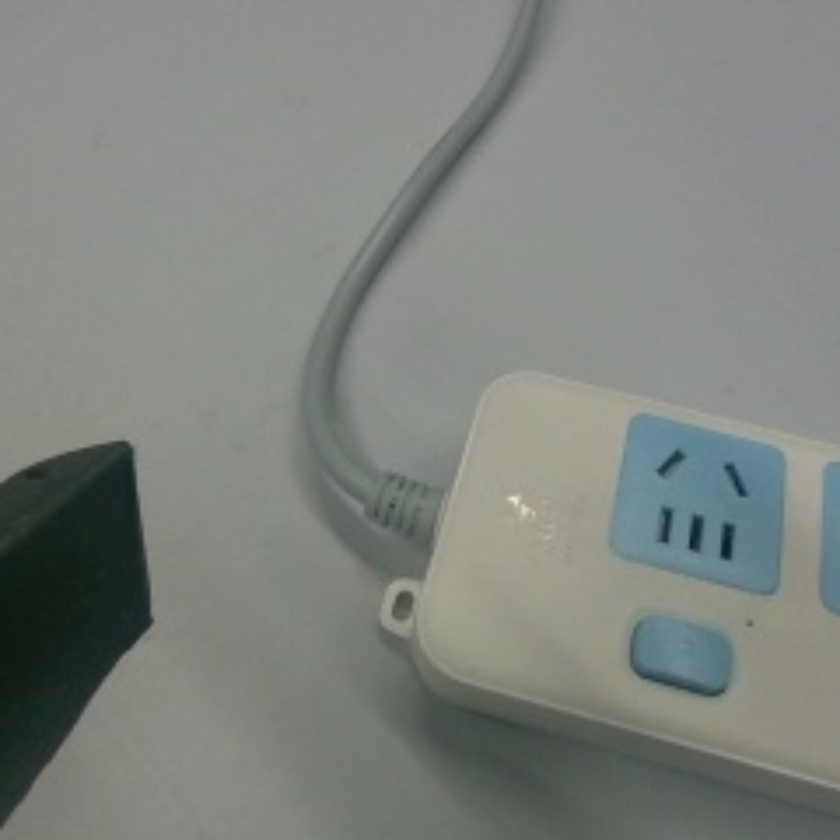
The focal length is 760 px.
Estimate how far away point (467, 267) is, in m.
0.225
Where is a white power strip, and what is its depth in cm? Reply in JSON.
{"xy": [638, 610], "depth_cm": 14.6}
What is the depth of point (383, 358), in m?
0.208
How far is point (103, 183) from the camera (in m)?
0.238
